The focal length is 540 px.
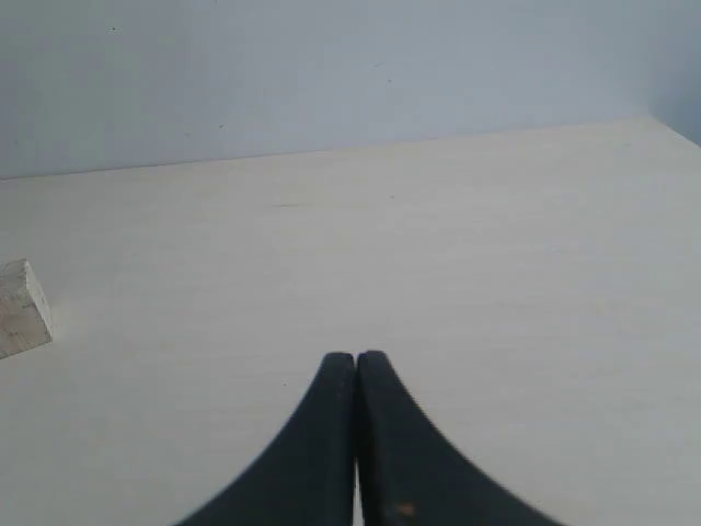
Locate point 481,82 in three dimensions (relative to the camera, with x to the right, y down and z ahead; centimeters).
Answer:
(16.2, -19.3, 66.1)

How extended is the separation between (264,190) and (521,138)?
1.074 feet

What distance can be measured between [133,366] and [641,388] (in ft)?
1.110

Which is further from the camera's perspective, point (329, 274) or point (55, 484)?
point (329, 274)

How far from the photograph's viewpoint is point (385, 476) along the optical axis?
71mm

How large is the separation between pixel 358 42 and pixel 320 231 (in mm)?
246

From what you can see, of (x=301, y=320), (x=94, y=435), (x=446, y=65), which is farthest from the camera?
(x=446, y=65)

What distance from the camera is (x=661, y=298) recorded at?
404 mm

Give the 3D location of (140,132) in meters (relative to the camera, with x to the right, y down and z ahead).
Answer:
(-0.258, -0.135, 0.675)

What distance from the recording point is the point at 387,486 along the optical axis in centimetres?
6.9

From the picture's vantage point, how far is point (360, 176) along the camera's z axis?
24.52 inches

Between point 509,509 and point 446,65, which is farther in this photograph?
point 446,65

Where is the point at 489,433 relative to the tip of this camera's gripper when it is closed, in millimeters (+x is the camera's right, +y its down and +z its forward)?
(80, 79, 197)

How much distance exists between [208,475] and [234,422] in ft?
0.119

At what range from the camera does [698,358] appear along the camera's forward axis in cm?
35.2

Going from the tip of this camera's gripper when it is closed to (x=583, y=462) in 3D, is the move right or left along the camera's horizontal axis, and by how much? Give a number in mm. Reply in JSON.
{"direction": "right", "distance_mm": 126}

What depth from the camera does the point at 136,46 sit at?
0.617 m

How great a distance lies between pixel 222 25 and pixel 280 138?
0.147m

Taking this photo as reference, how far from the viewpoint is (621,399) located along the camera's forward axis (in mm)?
330

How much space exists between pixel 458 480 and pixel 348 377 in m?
0.035

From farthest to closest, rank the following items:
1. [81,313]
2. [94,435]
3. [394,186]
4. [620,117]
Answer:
[620,117], [394,186], [81,313], [94,435]

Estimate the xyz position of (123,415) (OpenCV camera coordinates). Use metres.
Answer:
(-0.145, 0.113, 0.351)

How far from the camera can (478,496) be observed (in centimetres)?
6.6

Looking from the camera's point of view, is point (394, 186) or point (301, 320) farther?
point (394, 186)

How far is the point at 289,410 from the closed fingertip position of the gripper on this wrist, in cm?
23.7

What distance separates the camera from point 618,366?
1.154 ft

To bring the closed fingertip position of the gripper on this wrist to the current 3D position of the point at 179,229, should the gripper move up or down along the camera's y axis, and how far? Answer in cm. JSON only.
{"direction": "up", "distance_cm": 4.5}
